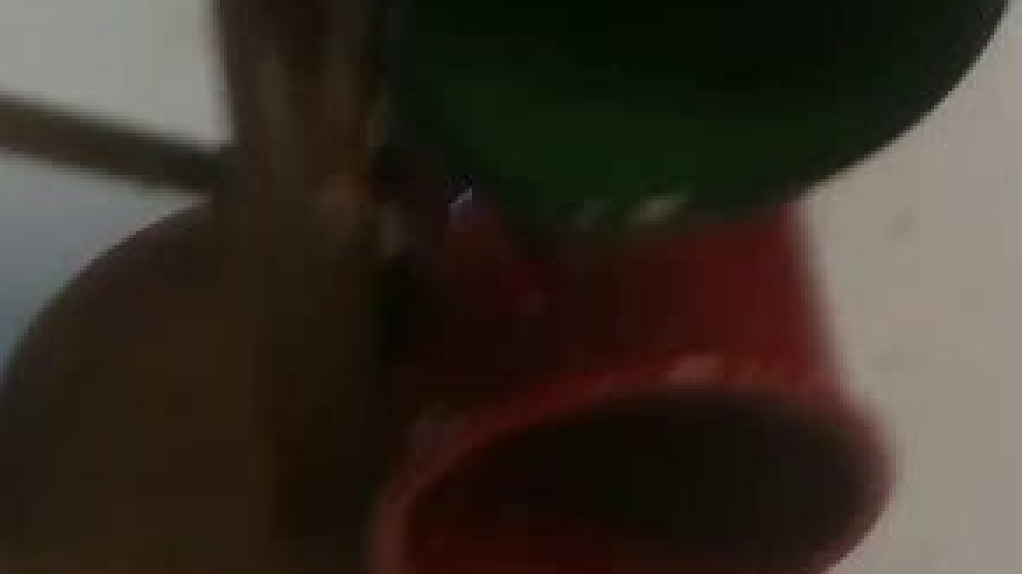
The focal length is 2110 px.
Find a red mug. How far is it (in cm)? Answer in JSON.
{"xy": [645, 456], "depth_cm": 44.7}
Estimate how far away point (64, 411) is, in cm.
46.0
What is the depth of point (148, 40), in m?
0.53
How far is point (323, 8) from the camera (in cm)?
29.7
